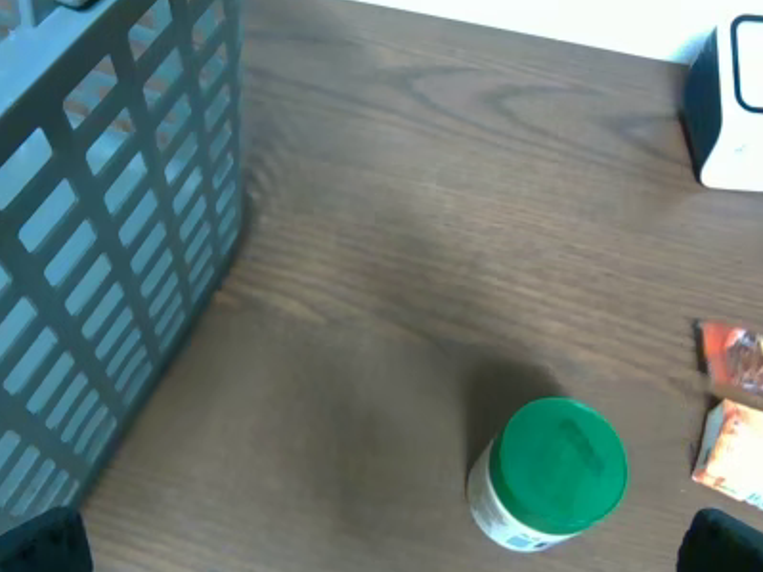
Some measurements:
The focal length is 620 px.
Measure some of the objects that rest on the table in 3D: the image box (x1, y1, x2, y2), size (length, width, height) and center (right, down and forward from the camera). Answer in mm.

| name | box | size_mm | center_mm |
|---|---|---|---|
| white jar with green lid | [467, 398, 629, 553] | [70, 63, 85] | [84, 111, 340] |

